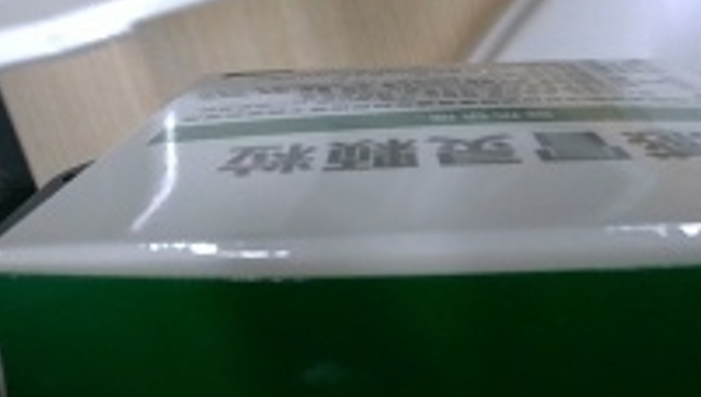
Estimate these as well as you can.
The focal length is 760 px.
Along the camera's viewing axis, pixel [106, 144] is 29 centimeters out.
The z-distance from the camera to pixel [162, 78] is 29 centimeters.
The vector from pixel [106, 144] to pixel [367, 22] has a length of 11 centimeters.
